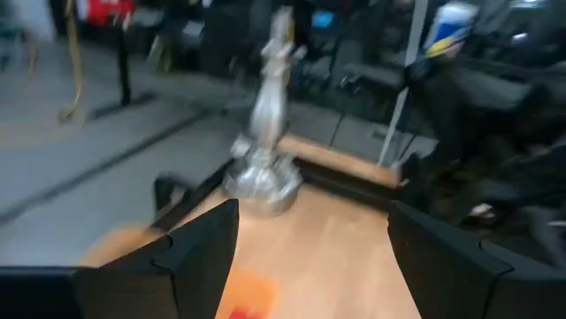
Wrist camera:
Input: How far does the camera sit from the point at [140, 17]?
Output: 2.23 meters
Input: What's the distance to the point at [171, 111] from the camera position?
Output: 2.71 meters
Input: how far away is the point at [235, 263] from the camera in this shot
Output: 0.37 meters
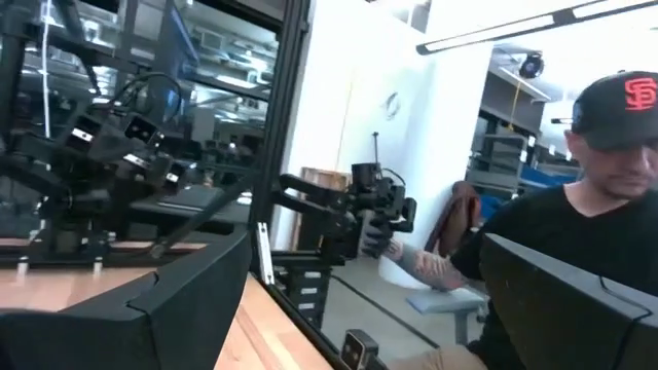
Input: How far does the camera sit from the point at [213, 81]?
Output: 3.49 meters
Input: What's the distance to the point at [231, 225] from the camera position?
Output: 1.06 meters
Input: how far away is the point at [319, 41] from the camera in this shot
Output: 3.57 meters
